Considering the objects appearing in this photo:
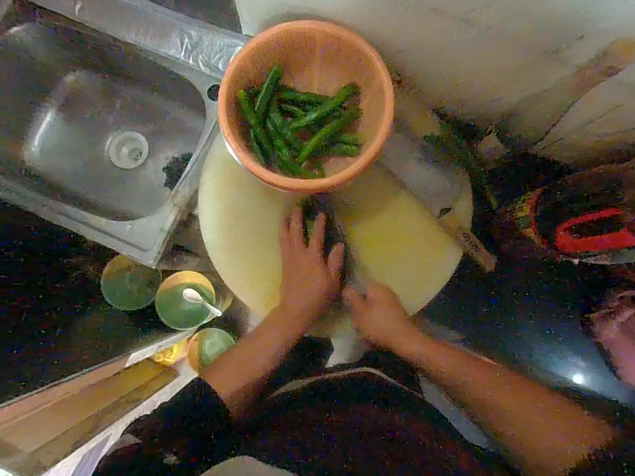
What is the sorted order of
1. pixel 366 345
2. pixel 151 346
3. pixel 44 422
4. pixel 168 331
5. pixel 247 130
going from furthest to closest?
pixel 168 331 > pixel 151 346 > pixel 44 422 > pixel 247 130 > pixel 366 345

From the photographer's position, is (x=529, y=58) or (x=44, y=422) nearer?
(x=529, y=58)

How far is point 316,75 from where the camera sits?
497 millimetres

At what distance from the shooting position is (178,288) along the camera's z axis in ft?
3.469

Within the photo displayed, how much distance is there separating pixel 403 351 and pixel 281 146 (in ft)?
1.186

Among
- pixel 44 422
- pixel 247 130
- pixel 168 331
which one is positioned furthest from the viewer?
pixel 168 331

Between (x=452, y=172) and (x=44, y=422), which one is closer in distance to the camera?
(x=452, y=172)

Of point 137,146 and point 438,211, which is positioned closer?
point 438,211

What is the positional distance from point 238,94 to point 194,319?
2.949ft

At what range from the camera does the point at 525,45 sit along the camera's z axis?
41.1 centimetres

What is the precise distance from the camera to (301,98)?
489 mm

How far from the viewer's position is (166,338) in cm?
96.8

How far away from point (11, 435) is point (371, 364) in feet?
2.412

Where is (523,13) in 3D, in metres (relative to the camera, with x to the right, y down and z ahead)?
(0.279, -0.304, 0.399)

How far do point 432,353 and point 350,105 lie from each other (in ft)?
1.310

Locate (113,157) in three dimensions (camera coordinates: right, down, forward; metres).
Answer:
(-0.597, -0.237, 0.864)

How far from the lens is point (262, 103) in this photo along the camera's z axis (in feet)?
1.548

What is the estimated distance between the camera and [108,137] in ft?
2.764

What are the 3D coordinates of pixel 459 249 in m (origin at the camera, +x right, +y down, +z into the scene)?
(0.238, 0.020, 0.492)

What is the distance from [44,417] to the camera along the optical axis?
2.126 ft

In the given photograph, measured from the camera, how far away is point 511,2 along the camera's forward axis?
40.5cm

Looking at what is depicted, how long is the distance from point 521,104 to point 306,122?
328mm

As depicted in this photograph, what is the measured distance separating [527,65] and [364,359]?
472 millimetres
